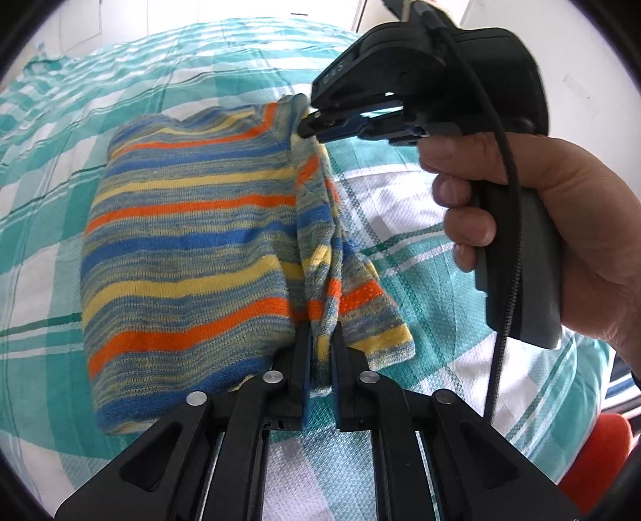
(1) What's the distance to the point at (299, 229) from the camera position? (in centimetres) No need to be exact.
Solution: 15 cm or so.
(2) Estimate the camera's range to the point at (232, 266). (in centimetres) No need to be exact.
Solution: Roughly 13 cm from the viewpoint.
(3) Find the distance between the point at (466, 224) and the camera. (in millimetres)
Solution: 97 mm.
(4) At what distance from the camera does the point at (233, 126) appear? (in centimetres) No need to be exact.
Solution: Its depth is about 19 cm.
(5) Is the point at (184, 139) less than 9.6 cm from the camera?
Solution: nope
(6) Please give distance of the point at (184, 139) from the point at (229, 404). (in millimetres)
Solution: Around 206 mm.
